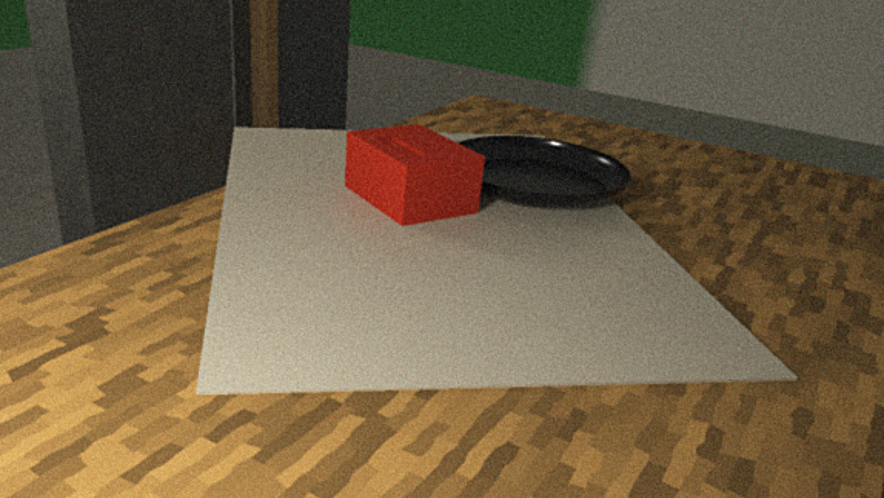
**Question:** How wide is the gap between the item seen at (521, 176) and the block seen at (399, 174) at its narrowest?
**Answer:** 1.0 cm

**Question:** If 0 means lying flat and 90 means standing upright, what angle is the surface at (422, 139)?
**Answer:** 0°

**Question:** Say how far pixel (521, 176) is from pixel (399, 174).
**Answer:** 20.6 cm

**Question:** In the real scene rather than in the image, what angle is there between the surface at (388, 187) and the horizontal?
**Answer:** 90°

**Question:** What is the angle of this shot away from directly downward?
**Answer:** 66°

